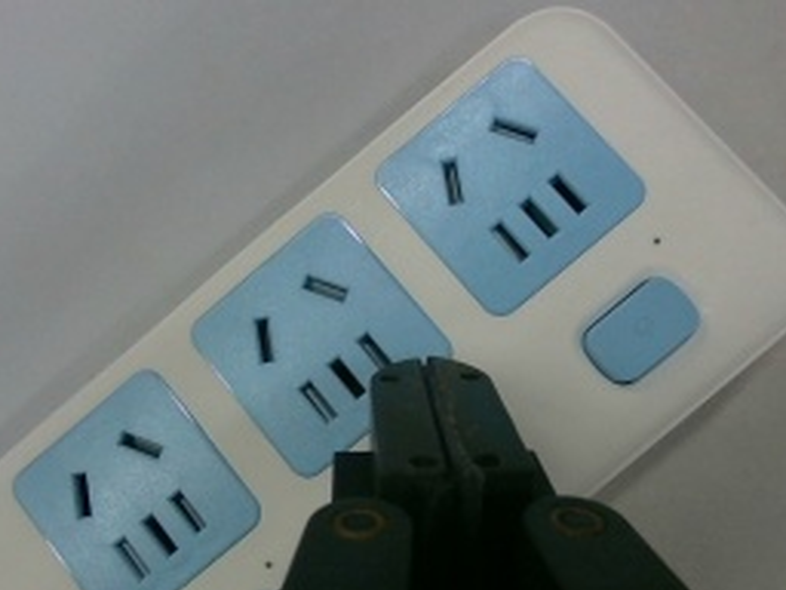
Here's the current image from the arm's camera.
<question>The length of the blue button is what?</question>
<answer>0.019 meters</answer>
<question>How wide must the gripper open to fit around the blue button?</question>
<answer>0.012 meters</answer>
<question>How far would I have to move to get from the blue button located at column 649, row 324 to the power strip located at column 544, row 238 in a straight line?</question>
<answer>0.022 meters</answer>
